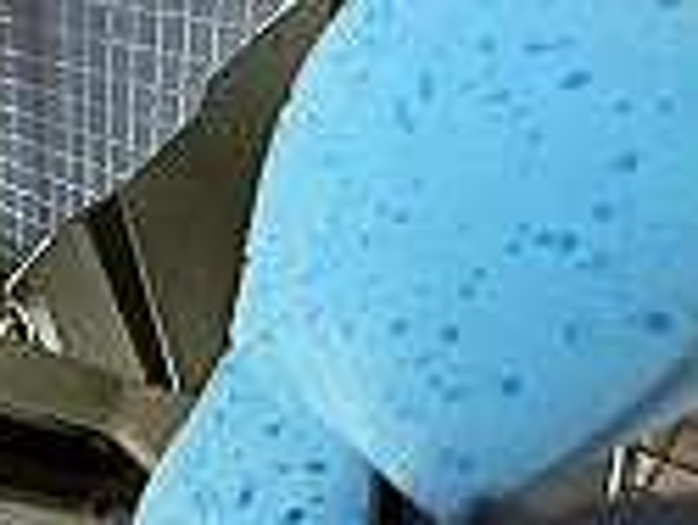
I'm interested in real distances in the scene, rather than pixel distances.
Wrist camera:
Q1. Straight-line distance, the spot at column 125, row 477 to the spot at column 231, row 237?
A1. 19.7 cm

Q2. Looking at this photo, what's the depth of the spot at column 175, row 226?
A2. 44.6 cm

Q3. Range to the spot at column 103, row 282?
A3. 46.8 cm

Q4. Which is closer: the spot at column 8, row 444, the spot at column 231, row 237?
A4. The spot at column 8, row 444

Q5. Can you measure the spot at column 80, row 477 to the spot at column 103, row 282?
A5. 25.1 cm

